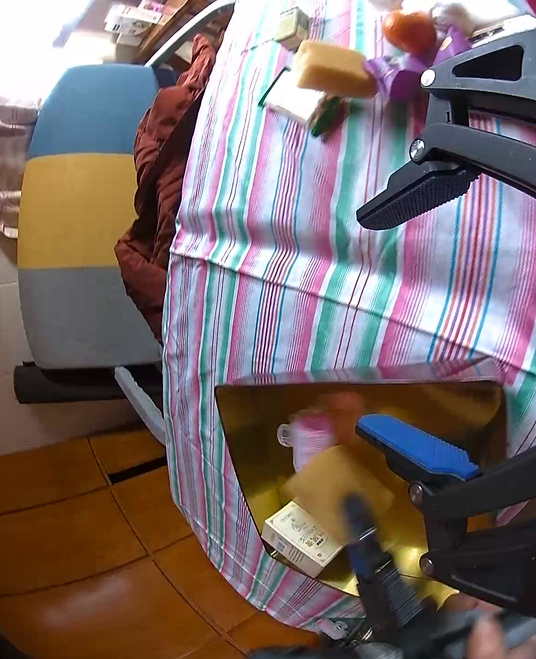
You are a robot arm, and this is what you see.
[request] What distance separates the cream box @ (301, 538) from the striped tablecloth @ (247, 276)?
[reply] I'd say 0.324 m.
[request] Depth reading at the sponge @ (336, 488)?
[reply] It's about 0.186 m away.
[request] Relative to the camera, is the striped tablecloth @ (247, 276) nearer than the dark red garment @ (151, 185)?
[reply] yes
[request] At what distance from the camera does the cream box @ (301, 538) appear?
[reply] Roughly 0.268 m.
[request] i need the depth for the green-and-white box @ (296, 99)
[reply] Around 0.208 m.
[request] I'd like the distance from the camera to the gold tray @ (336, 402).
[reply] 0.249 m, roughly.
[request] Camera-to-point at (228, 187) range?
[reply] It's 0.318 m away.
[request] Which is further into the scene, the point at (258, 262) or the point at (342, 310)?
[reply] The point at (258, 262) lies farther out.
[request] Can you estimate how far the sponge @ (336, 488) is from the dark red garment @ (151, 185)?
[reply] They're about 0.580 m apart.
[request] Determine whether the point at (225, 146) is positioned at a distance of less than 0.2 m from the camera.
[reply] no
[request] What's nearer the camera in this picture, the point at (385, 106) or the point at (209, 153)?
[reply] the point at (385, 106)
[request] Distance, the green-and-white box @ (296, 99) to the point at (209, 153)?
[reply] Approximately 0.178 m.
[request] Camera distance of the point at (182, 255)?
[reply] The camera is 0.401 m from the point at (182, 255).
